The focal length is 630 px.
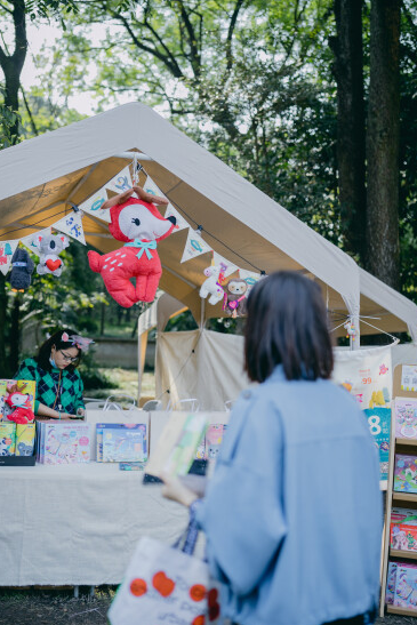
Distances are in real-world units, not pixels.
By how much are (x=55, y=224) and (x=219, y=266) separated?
1.07 metres

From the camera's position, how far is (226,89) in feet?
31.0

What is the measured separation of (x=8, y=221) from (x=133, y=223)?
1.04 meters

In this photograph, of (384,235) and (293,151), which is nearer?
(384,235)

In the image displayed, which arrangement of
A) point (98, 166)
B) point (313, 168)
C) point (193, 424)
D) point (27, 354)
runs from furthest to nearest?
point (27, 354) → point (313, 168) → point (98, 166) → point (193, 424)

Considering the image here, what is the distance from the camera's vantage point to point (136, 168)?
3.94 m

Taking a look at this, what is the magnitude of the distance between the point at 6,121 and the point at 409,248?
5578 mm

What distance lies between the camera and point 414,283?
28.8ft

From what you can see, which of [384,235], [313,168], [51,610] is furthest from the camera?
[313,168]

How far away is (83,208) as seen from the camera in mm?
3788

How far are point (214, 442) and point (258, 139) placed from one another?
6.85 meters

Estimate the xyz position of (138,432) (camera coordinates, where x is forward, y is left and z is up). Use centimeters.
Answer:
(376, 42, -72)

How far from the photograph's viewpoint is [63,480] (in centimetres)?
354

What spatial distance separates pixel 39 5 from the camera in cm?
661

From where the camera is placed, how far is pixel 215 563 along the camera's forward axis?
1339 mm

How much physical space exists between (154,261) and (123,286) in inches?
10.0

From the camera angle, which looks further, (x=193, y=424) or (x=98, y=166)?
(x=98, y=166)

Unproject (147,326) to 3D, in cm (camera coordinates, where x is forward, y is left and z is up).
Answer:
(887, 86, -20)

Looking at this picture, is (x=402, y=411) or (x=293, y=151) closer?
(x=402, y=411)

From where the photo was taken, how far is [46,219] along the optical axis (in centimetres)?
504

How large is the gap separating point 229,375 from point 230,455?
537 cm

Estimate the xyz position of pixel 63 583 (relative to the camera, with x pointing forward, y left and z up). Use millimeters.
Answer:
(3500, 816, -1522)

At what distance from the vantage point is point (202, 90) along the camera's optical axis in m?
9.80
